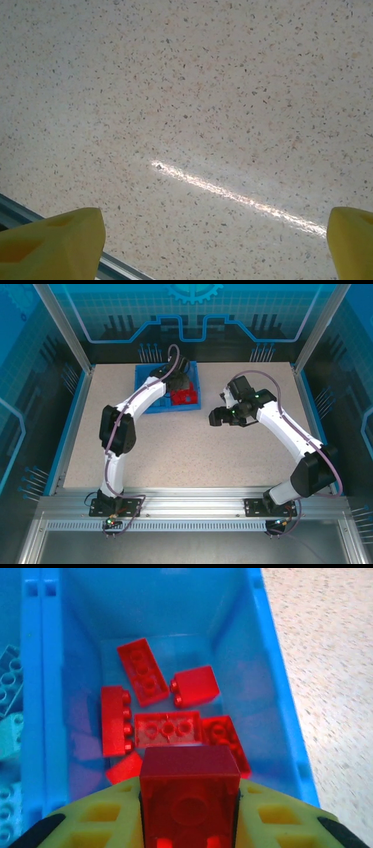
(1) Say the depth of the metal rail seen at (x=16, y=211).
Solution: The metal rail seen at (x=16, y=211) has a depth from the camera of 15.6in.
(2) Sideways distance, fingertips to the metal rail seen at (x=16, y=211)?
Solution: The side offset from the fingertips to the metal rail seen at (x=16, y=211) works out to 10.6in left.
